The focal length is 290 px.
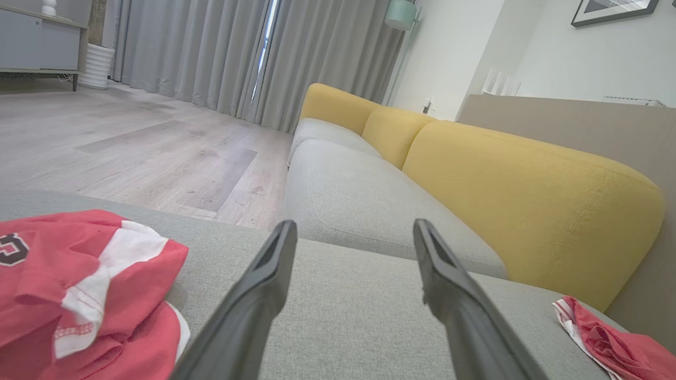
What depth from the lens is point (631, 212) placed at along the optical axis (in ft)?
2.13

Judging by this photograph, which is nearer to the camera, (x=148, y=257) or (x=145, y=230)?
(x=148, y=257)

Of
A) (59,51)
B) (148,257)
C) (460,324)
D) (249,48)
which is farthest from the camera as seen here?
(249,48)

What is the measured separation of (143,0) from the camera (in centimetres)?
306.3

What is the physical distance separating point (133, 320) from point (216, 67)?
3657 mm

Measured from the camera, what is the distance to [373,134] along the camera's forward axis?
242.6 centimetres

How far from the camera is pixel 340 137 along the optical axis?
1.97 m

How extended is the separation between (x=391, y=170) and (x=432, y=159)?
0.23 meters

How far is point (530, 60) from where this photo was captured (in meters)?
1.74

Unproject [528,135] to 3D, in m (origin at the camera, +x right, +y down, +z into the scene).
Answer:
(0.845, -0.242, 1.266)

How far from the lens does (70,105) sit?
6.422 ft

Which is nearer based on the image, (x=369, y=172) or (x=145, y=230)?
(x=145, y=230)

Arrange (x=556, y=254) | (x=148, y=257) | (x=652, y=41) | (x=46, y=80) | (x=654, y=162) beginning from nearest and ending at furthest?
(x=148, y=257)
(x=556, y=254)
(x=654, y=162)
(x=652, y=41)
(x=46, y=80)

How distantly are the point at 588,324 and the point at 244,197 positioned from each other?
1.35m

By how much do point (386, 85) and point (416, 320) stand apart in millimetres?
3653

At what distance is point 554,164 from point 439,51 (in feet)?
6.52

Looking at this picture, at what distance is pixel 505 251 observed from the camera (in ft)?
2.66

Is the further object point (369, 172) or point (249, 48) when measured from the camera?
point (249, 48)

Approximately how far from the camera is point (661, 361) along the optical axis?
329mm

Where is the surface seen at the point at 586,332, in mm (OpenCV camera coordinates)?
(342, 197, 367)

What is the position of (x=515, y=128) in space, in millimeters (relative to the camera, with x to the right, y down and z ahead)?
(837, -290, 1350)

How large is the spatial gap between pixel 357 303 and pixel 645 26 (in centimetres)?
170.9

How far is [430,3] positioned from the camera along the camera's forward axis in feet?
9.70
